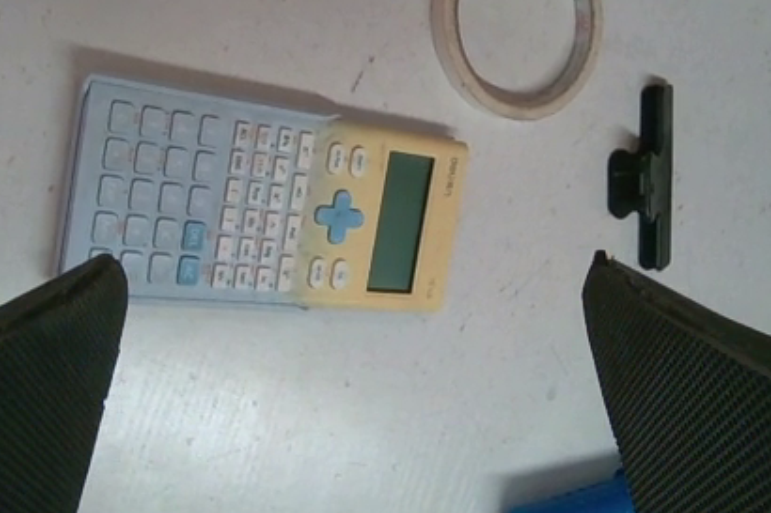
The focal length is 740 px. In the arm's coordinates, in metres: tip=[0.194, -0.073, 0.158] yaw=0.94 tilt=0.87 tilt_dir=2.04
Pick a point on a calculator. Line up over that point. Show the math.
Calculator: pixel (224, 202)
Where the gripper would land: (180, 191)
Error right in the picture ≈ 0.017 m
Error up in the picture ≈ -0.005 m
Picture right, in the arm's axes = (cos(yaw), sin(yaw)) = (cos(0.94), sin(0.94)) = (0.590, 0.808)
Picture up, in the arm's axes = (-sin(yaw), cos(yaw)) = (-0.808, 0.590)
Move = error right × picture right + error up × picture up = 0.017 × (0.590, 0.808) + (-0.005) × (-0.808, 0.590) = (0.014, 0.011) m
Target = tip + move = (0.194, -0.073) + (0.014, 0.011) = (0.208, -0.062) m
Distance to move = √(0.014² + 0.011²) = 0.018 m
Already lined up (within 0.02 m)? 0.018 < 0.02, so yes
